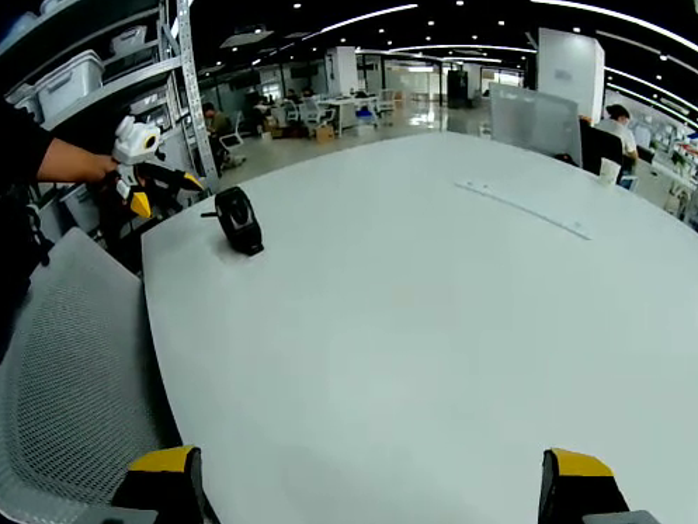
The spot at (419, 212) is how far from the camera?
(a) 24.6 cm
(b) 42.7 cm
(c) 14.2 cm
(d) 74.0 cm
b
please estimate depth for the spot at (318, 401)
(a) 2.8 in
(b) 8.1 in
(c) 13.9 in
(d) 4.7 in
b
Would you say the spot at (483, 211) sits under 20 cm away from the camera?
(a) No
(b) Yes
a
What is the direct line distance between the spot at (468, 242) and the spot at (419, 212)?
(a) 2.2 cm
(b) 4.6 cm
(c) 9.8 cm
c
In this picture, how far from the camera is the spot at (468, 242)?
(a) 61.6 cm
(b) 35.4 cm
b
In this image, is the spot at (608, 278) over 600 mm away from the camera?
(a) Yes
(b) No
b
